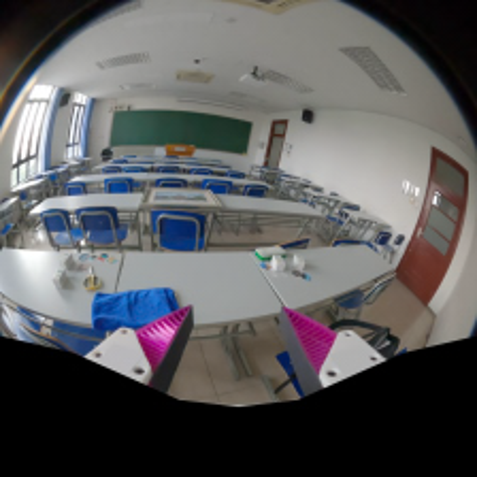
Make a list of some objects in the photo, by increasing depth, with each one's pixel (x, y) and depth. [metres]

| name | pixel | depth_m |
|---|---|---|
| blue towel | [135, 307] | 0.484 |
| blue chair | [101, 226] | 1.105 |
| blue chair | [299, 243] | 1.131 |
| blue chair | [177, 231] | 1.250 |
| blue chair | [122, 184] | 1.829 |
| blue chair | [173, 182] | 1.989 |
| blue chair | [216, 186] | 2.222 |
| blue chair | [250, 190] | 2.449 |
| green chalkboard | [203, 130] | 6.183 |
| brown door | [277, 128] | 6.295 |

